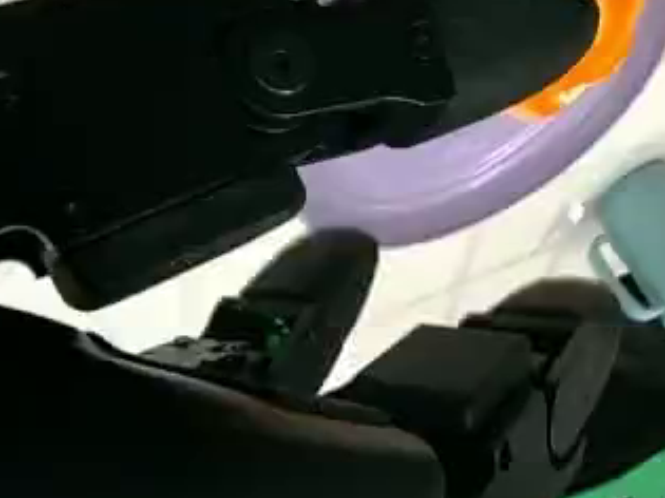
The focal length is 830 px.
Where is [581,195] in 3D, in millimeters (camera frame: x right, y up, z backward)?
(164, 36, -530)

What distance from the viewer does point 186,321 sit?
428 mm

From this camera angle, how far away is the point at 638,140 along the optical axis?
0.503 metres

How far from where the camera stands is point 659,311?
0.512 m

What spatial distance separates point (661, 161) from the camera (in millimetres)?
544

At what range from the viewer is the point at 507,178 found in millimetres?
427

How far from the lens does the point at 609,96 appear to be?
1.321 feet

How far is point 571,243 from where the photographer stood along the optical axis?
58.6cm

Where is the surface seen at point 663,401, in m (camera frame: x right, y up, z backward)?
(0.429, -0.200, -1.024)

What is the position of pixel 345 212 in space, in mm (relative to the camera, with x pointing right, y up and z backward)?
(7, 17, -385)

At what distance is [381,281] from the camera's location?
49.4 cm

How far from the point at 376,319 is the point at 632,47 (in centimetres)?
23.8

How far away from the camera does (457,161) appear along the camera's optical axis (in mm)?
409
